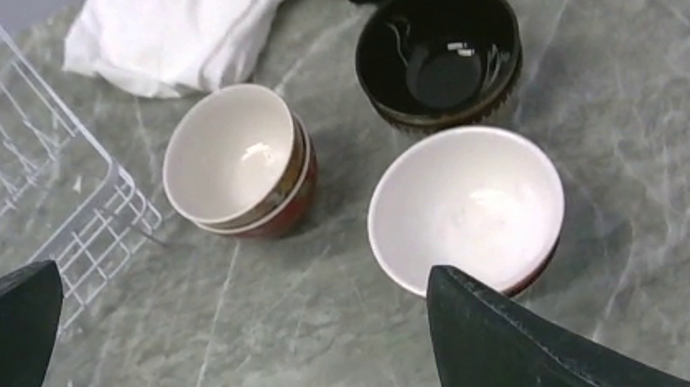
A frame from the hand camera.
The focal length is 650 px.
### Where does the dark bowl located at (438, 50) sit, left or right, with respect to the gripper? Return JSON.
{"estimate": "right"}

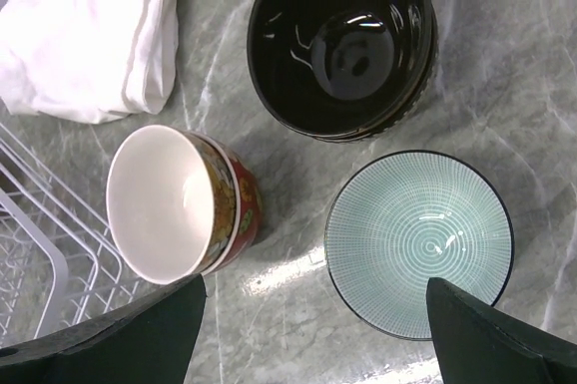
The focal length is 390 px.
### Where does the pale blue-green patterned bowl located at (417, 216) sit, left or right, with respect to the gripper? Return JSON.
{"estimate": "right"}

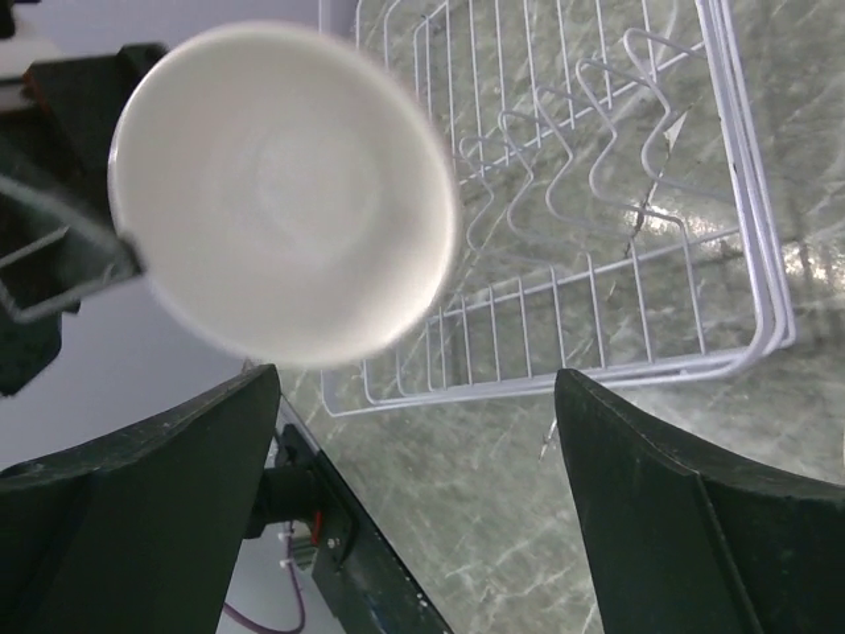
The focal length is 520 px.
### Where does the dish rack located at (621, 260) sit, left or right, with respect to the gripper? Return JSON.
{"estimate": "right"}

